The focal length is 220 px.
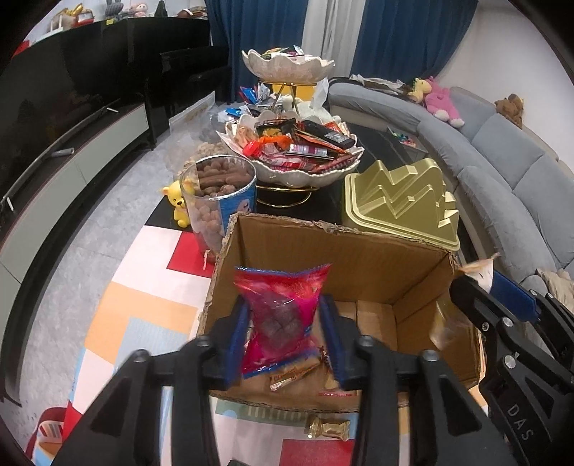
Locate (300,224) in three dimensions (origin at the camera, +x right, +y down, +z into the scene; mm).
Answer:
(14, -17, 194)

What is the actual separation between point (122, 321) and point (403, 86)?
2.429 metres

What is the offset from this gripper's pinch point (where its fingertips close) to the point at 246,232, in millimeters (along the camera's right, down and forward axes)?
(-35, -46, 76)

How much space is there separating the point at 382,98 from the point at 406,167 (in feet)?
5.355

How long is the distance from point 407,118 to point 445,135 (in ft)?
1.282

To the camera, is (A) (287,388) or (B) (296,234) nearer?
(B) (296,234)

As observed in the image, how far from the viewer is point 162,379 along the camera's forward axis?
0.063 meters

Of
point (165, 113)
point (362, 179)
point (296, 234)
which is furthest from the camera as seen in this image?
point (165, 113)

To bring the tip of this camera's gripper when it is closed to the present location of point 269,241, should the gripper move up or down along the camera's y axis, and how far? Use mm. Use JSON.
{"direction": "up", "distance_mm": 37}

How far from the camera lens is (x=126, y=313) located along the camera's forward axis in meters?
0.263

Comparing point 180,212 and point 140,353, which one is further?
point 180,212

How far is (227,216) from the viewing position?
0.827 feet

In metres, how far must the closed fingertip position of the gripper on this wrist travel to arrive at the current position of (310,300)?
0.029

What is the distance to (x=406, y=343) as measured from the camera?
24.6 cm

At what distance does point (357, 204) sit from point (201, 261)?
25.3cm

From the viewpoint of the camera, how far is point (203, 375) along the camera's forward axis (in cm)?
6.3

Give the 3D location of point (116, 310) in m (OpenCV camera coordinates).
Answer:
(-0.264, 0.105, 0.262)

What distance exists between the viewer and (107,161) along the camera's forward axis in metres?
0.920

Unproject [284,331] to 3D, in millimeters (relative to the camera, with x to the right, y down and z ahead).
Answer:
(0, 45, 108)

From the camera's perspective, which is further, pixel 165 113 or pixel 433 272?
pixel 165 113

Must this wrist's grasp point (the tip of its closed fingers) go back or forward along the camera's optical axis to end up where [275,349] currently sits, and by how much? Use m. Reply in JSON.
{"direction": "back", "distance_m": 0.019}

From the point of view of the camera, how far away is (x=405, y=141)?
1361 millimetres

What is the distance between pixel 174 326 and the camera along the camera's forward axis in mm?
266

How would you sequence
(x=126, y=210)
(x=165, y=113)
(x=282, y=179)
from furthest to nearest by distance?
(x=165, y=113)
(x=126, y=210)
(x=282, y=179)

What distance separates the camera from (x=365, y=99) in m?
1.348

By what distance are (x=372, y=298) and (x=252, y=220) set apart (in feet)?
0.684

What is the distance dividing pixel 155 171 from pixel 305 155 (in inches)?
48.07
